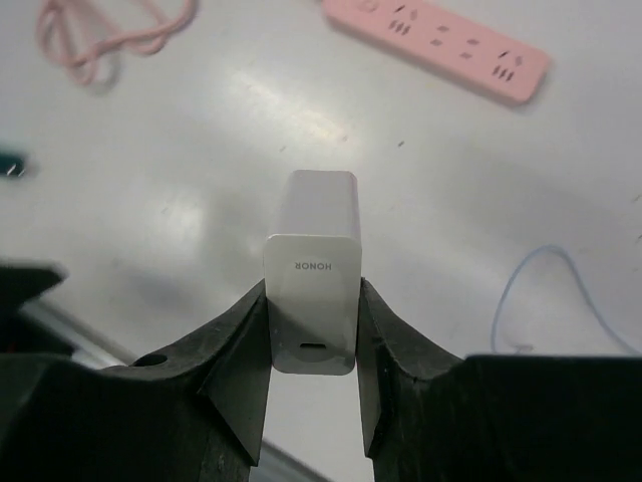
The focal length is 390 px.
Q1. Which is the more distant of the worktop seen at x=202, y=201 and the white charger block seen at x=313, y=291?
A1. worktop

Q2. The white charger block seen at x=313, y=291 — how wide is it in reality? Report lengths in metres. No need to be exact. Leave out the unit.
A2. 0.03

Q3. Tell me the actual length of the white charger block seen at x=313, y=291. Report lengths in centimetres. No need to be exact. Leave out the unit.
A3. 8

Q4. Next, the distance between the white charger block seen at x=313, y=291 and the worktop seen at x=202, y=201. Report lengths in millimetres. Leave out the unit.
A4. 319

